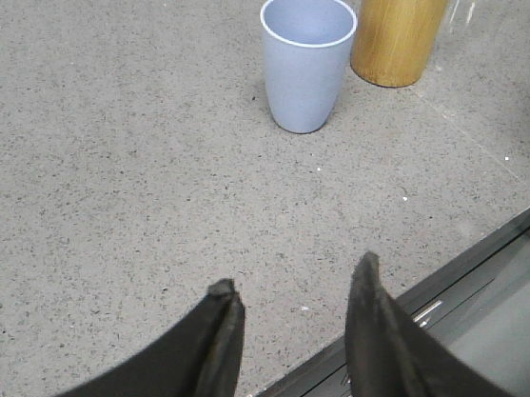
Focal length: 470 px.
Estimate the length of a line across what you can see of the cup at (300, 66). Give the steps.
Actual size ≈ 6.6 cm
Opposite edges: (265, 66), (344, 66)
Size in the image = 344 - 265 = 79 px
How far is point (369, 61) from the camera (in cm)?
48.5
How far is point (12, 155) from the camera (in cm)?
40.4
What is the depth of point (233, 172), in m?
0.413
